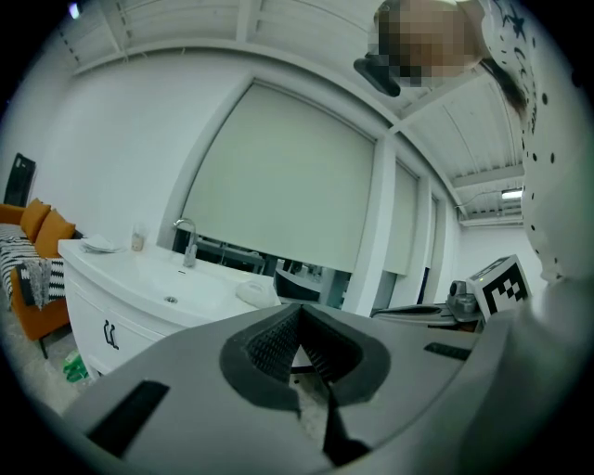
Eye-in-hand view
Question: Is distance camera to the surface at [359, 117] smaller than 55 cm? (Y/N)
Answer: N

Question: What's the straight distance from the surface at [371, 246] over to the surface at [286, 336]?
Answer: Approx. 110.6 cm

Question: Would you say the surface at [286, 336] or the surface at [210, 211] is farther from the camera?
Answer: The surface at [210, 211]

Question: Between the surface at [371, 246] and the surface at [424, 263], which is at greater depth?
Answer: The surface at [424, 263]

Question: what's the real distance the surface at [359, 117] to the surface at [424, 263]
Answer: Approx. 168.4 cm

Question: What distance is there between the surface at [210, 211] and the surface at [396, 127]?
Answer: Approx. 180.8 cm

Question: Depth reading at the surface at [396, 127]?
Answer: Approx. 102.8 cm

